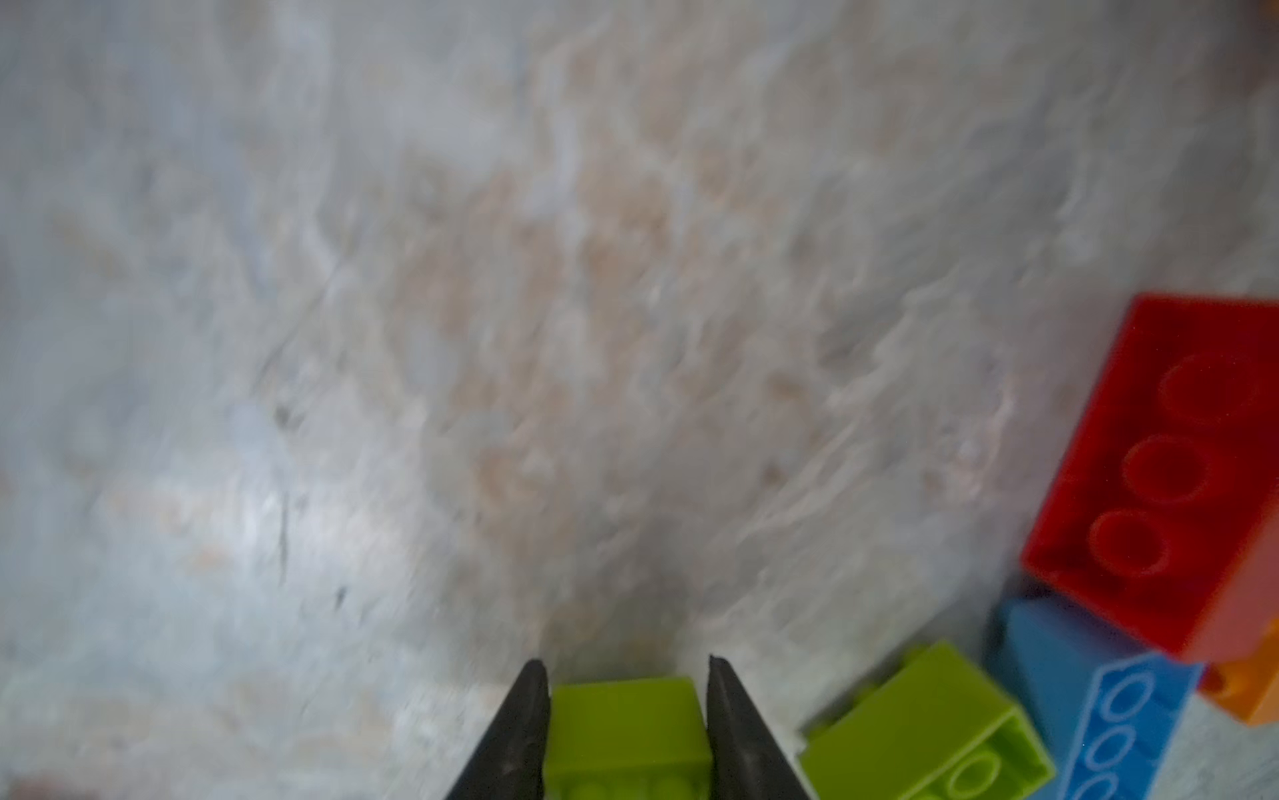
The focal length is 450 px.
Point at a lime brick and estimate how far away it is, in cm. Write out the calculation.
Pixel: (627, 727)
Edges: (547, 738), (707, 738)
Apparent size = 707 - 547 = 160 px
Real size ~ 2.9 cm
Distance from the camera = focal length * real size / apparent size = 450 * 2.9 / 160 = 8.2 cm
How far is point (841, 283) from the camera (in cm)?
8.7
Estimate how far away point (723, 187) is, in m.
0.078
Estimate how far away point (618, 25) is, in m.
0.068
